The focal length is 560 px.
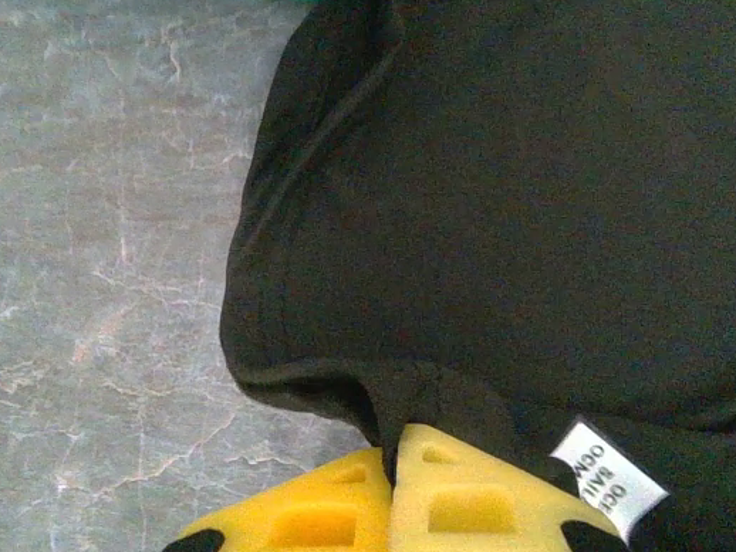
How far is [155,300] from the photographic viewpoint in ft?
0.609

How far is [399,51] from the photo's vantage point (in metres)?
0.185

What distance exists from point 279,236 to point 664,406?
0.131 metres

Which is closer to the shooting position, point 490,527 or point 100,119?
point 490,527

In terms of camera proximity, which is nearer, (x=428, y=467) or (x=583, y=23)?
(x=428, y=467)

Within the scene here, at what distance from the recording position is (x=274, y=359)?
6.97 inches

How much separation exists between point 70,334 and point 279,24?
0.127 meters

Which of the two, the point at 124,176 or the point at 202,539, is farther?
the point at 124,176

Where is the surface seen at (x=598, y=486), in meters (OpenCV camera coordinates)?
(0.068, 0.062, 0.163)

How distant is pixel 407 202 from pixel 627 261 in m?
0.073

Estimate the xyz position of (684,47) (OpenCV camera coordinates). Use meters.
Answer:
(0.108, -0.078, 0.183)

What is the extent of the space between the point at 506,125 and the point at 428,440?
12.7 centimetres

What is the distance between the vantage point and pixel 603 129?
0.595 feet

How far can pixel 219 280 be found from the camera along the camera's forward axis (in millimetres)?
185

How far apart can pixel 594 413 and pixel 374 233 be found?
0.088 meters

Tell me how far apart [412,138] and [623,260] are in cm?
7.9

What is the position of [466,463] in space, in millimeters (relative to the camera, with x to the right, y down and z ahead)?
(14, 27, 80)

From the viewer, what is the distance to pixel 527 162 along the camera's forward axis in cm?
18.2

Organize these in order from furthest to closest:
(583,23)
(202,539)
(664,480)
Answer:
(583,23) → (664,480) → (202,539)

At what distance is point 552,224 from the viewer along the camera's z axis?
0.179 metres

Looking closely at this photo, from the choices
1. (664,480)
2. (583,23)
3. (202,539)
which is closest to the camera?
(202,539)

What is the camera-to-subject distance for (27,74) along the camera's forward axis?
0.199 m

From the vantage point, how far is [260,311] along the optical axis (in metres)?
0.180
